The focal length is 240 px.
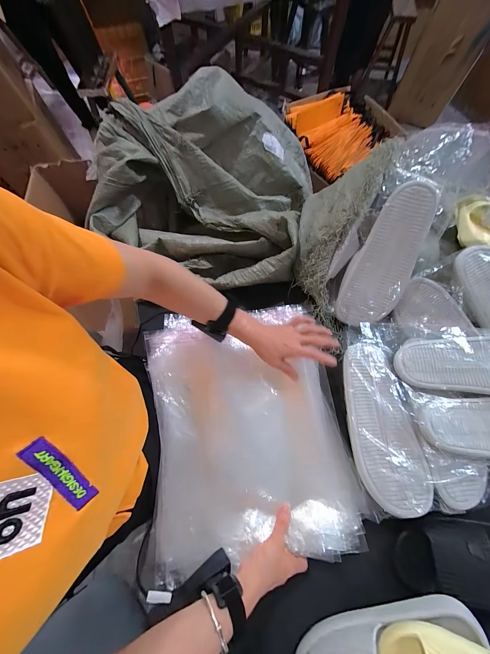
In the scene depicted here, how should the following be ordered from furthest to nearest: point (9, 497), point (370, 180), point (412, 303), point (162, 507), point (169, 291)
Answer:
point (412, 303) → point (370, 180) → point (162, 507) → point (169, 291) → point (9, 497)

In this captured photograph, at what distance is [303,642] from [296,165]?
40.08 inches

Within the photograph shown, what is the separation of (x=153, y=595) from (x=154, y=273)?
0.45 meters

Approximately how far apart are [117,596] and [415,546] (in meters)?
0.74

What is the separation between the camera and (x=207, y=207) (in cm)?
63.0

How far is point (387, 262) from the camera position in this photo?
19.14 inches

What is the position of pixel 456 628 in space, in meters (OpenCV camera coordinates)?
(0.306, 0.435, 0.342)

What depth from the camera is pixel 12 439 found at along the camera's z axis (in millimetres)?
145

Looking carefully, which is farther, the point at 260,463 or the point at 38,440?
the point at 260,463

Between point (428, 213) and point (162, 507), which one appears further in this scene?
point (428, 213)

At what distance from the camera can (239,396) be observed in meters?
0.46

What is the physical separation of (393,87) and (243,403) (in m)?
2.66

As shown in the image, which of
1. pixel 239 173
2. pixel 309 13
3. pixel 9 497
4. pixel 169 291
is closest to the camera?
pixel 9 497

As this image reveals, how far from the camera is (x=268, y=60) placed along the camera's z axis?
5.125ft

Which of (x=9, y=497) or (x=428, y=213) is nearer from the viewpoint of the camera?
(x=9, y=497)

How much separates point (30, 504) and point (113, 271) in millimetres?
193

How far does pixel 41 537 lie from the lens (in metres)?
0.15

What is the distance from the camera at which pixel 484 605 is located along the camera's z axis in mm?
357

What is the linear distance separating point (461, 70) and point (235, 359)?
2.56 m

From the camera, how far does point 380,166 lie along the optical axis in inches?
16.70

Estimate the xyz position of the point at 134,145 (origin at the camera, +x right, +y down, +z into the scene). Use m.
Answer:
(-0.256, -0.422, 0.549)

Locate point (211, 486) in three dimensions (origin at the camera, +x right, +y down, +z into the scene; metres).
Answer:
(-0.059, 0.280, 0.415)

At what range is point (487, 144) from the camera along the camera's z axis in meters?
0.37
